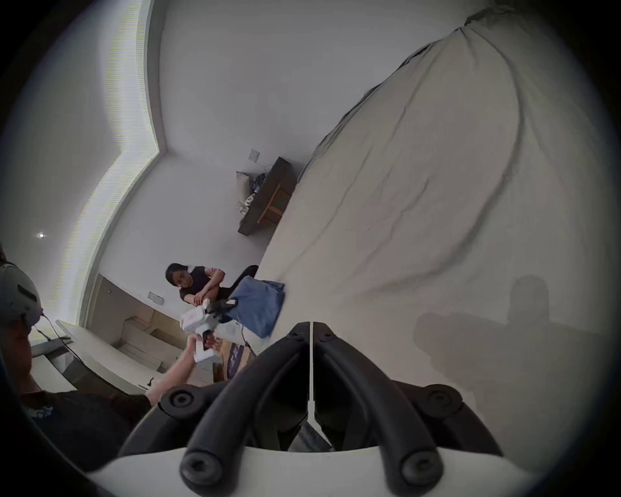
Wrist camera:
deeper of pixel [360, 90] and pixel [168, 180] = pixel [168, 180]
pixel [179, 113] depth estimate (centimeters) = 128.8
deeper of pixel [190, 213] and pixel [464, 282] = pixel [190, 213]
